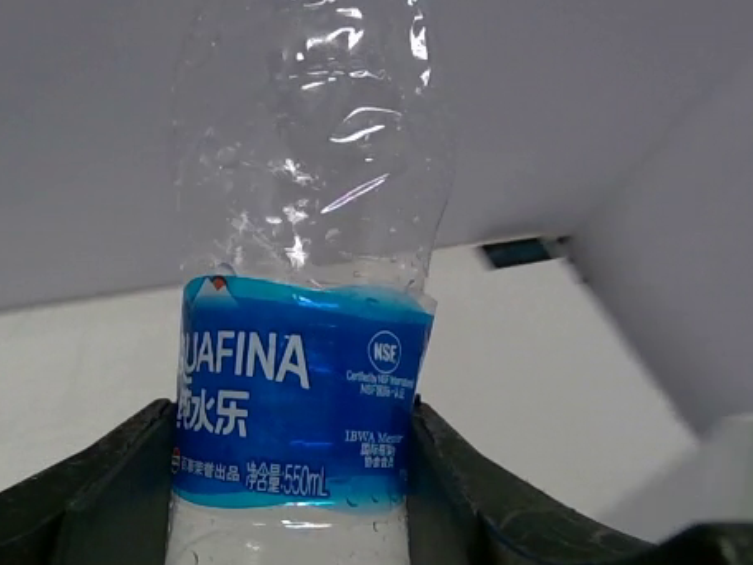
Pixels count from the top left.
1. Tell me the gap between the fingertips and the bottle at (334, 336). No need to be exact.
About 34 mm
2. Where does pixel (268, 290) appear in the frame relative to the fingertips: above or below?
Above
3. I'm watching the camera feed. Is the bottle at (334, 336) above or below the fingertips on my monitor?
Above
